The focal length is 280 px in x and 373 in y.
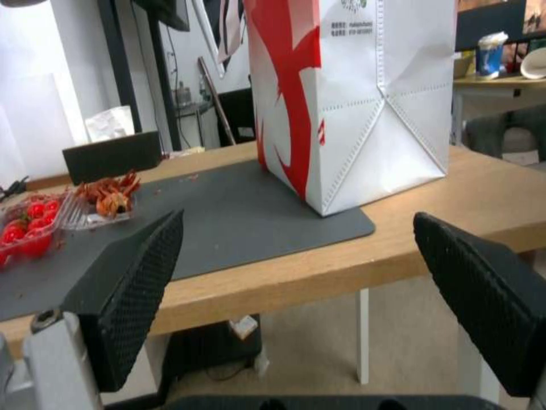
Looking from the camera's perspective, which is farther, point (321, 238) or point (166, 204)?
point (166, 204)

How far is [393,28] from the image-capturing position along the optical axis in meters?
0.31

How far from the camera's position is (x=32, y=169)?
817 mm

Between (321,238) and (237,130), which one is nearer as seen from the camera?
(321,238)

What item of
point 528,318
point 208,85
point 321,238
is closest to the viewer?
point 528,318

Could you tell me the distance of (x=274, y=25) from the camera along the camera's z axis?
0.36 m

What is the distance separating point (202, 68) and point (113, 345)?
111.36 inches

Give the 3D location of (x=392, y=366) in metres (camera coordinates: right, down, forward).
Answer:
(0.476, 0.490, 1.102)

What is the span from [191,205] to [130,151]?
16.53 inches

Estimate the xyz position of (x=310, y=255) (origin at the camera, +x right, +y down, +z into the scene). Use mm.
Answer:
(34, 36, 260)

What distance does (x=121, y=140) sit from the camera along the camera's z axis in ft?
2.43

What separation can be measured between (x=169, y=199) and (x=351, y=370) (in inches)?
37.53

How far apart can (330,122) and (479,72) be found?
1148 mm

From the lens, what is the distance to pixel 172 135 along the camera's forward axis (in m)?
1.50

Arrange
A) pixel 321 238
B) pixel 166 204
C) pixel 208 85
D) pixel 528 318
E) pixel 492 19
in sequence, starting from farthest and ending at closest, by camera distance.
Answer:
pixel 208 85 > pixel 492 19 > pixel 166 204 > pixel 321 238 > pixel 528 318

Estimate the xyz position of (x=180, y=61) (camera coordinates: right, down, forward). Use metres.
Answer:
(-0.905, -1.033, 2.647)

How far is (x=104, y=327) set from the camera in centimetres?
6.9

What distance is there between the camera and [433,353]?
112.1cm

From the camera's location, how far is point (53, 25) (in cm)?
75.9

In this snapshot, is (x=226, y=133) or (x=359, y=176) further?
(x=226, y=133)

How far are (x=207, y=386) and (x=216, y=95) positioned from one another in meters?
1.95

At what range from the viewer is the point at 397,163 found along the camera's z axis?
0.34 m

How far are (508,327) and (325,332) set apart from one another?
1308mm
